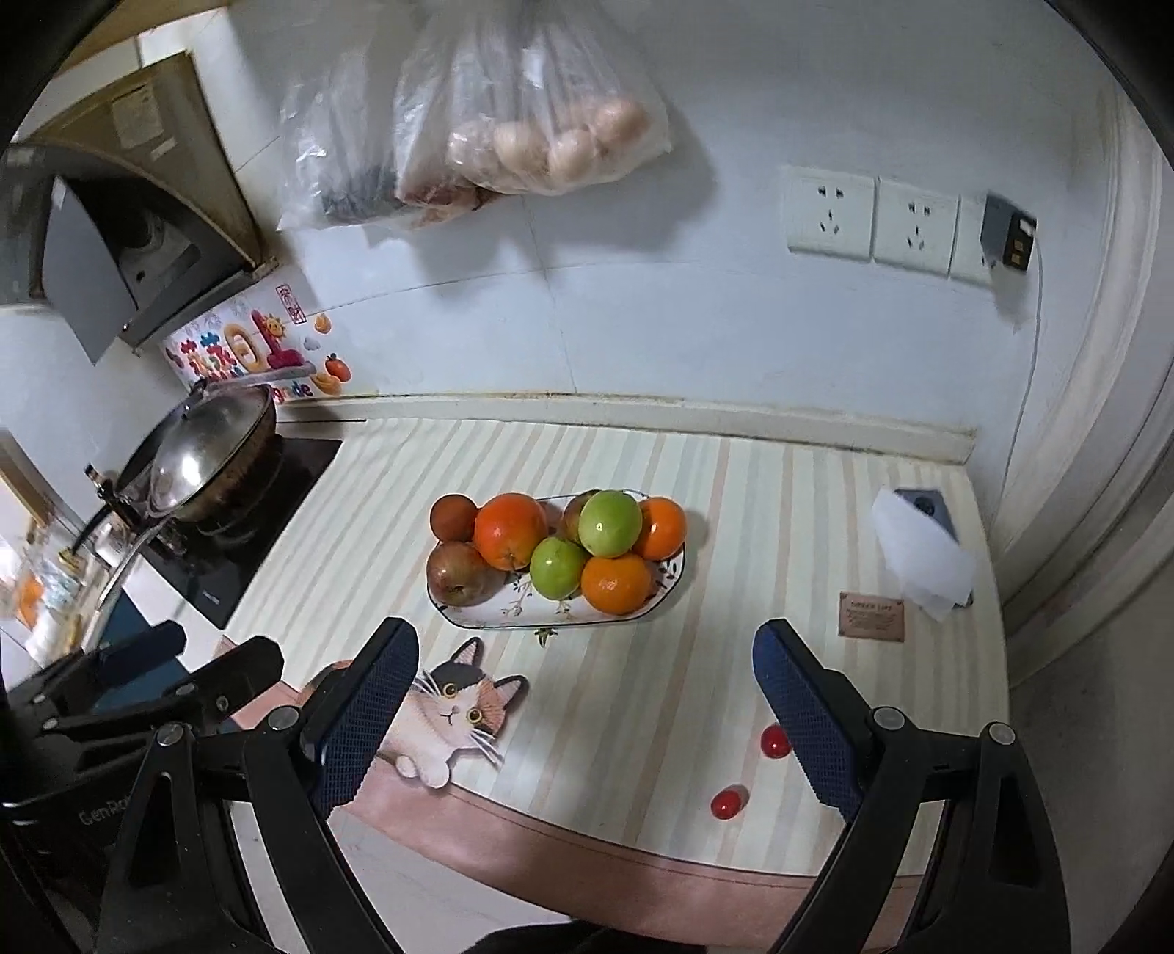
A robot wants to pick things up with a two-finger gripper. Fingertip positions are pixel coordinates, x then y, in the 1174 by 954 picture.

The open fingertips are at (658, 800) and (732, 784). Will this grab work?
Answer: No

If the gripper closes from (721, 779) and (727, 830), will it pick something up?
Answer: Yes

